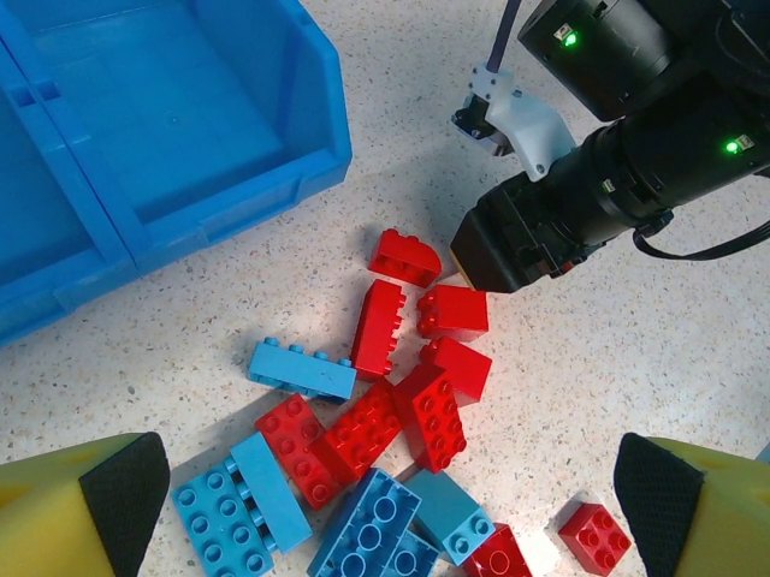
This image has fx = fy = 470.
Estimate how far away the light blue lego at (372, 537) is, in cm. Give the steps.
Physical size ~ 3.8 cm
Opposite edges: (334, 517), (396, 549)
Size in pixels = sqrt((396 - 334)**2 + (549 - 517)**2) = 70 px
Distance from the camera = focal length * physical size / size in pixels = 470 * 3.8 / 70 = 25.5 cm
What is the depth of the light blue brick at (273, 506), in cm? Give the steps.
Physical size ~ 6.2 cm
Opposite edges: (239, 443), (295, 546)
Size in pixels = sqrt((295 - 239)**2 + (546 - 443)**2) = 117 px
Distance from the camera = focal length * physical size / size in pixels = 470 * 6.2 / 117 = 24.9 cm
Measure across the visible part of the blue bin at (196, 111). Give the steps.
Physical size ~ 15.3 cm
Opposite edges: (63, 142), (316, 26)
Size in pixels = sqrt((316 - 63)**2 + (142 - 26)**2) = 278 px
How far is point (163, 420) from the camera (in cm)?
28.2
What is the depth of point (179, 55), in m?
0.37
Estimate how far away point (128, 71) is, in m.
0.36
